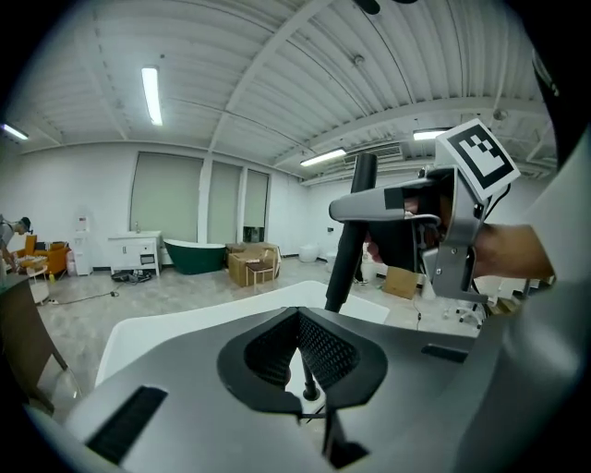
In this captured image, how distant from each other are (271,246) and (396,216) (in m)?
2.626

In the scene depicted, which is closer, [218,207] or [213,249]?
[213,249]

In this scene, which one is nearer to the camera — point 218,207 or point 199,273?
point 199,273

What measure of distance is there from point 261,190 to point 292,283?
110.26 inches

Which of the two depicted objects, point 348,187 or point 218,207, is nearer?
point 218,207

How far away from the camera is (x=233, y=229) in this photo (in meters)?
3.563

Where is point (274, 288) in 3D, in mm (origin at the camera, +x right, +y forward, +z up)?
(-375, 2363, -904)

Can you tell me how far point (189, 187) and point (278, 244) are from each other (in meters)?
2.951

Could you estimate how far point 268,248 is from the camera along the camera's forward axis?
2.440 m

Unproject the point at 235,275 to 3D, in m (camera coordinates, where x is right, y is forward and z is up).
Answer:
(-1.098, 2.352, -0.690)

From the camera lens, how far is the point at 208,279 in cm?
231.2

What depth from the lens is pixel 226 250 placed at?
115.91 inches

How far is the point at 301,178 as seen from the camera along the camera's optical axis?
464.2cm

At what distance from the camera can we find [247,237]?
12.829 ft

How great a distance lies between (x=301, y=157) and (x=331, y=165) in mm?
929

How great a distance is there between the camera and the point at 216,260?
276.3 centimetres

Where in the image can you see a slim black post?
(307, 374)

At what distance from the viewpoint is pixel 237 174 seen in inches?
135.06
